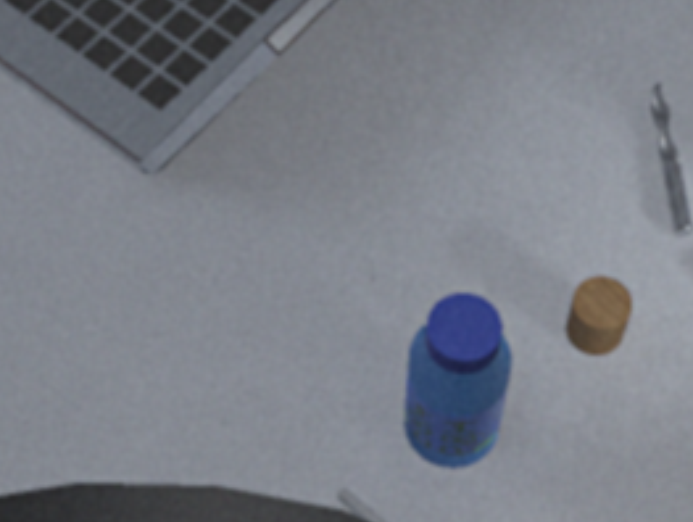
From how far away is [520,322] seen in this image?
28.77 inches

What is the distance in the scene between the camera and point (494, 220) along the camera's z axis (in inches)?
29.82

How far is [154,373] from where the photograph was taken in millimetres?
719

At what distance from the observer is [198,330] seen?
72.9 centimetres
